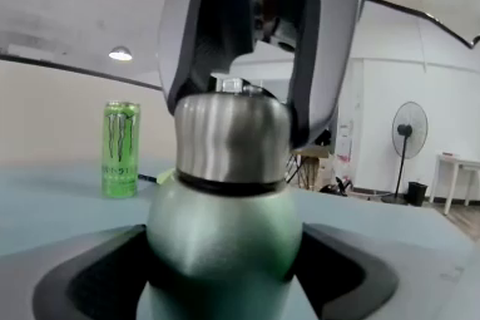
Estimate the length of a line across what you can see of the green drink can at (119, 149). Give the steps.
Real size: about 4.9 cm
Opposite edges: (103, 149), (137, 150)
Size in the image = sqrt((137 - 103)^2 + (150 - 149)^2) = 34 px
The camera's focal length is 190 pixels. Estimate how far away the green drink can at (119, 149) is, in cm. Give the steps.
Depth = focal length * real size / size in the image = 190 * 4.9 / 34 = 27.4 cm
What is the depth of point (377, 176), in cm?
250.8
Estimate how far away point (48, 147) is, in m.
0.391
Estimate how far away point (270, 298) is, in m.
0.078
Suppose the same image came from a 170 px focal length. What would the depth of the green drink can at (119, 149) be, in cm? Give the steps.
Depth = focal length * real size / size in the image = 170 * 4.9 / 34 = 24.5 cm
